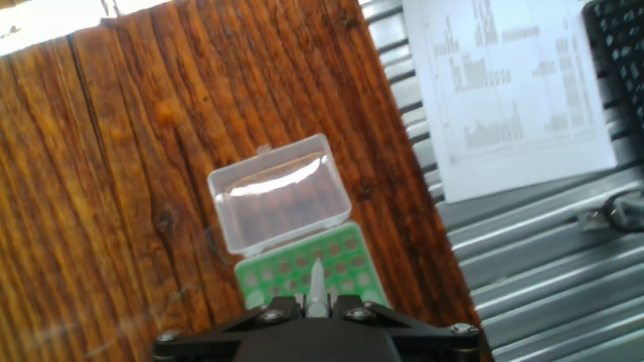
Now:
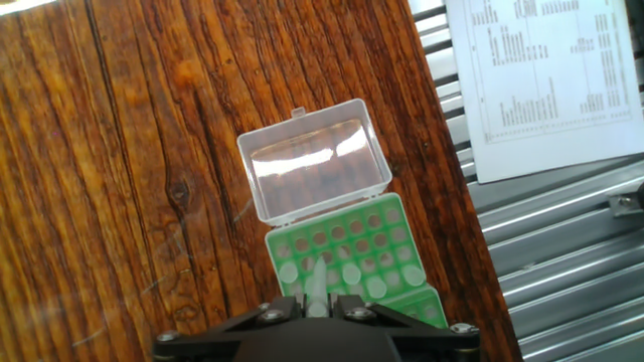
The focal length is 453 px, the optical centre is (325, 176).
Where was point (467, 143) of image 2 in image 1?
[433, 165]
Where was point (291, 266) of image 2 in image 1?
[258, 295]
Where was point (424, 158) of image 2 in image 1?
[393, 181]
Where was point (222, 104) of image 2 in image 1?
[201, 138]
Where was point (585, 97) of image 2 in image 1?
[548, 117]
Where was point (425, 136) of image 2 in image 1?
[393, 160]
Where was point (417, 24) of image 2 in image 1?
[381, 57]
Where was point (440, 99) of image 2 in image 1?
[406, 125]
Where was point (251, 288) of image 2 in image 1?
[234, 307]
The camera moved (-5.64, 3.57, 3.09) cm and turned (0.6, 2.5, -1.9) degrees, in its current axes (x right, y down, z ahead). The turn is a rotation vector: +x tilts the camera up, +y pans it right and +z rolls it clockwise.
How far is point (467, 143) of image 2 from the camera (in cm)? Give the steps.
Same point in image 1: (433, 165)
Lens distortion: small
Corrected for the turn = (433, 165) rotated by (-0.6, -2.5, 1.9) degrees = (413, 173)
Shift in x = 413 - 467 = -54 px
Pixels from centre = 413 - 325 = 88 px
Depth = (focal length · move right - pixels from centre · move ahead) / shift = (453 · (-5.64) - 88 · 3.09) / (-54) = (-2554.92 - 271.92) / (-54) = -2826.84 / (-54) = 52.3 cm
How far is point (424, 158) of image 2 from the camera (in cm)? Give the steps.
Same point in image 1: (393, 181)
Lens distortion: small
Corrected for the turn = (393, 181) rotated by (-0.6, -2.5, 1.9) degrees = (373, 188)
Shift in x = 373 - 424 = -51 px
Pixels from centre = 373 - 325 = 48 px
Depth = (focal length · move right - pixels from centre · move ahead) / shift = (453 · (-5.64) - 48 · 3.09) / (-51) = (-2554.92 - 148.32) / (-51) = -2703.24 / (-51) = 53.0 cm
